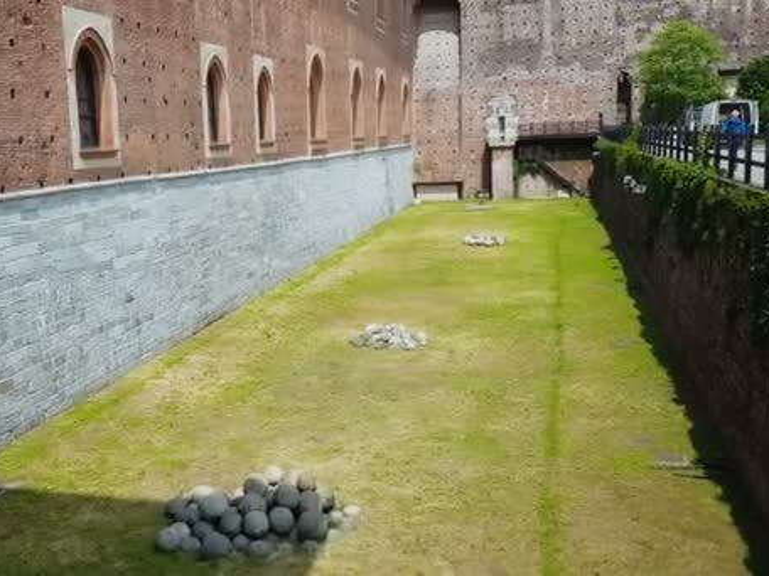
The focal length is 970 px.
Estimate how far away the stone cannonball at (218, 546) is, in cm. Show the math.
Opposite edges: (200, 545), (232, 545)
Actual size ≈ 26.3 cm
Apparent size = 232 - 200 = 32 px
Distance from the camera = focal length × actual size / apparent size = 970 × 26.3 / 32 = 797.2 cm
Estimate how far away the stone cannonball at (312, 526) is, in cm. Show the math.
Opposite edges: (296, 525), (328, 525)
Actual size ≈ 26.5 cm
Apparent size = 328 - 296 = 32 px
Distance from the camera = focal length × actual size / apparent size = 970 × 26.5 / 32 = 803.3 cm
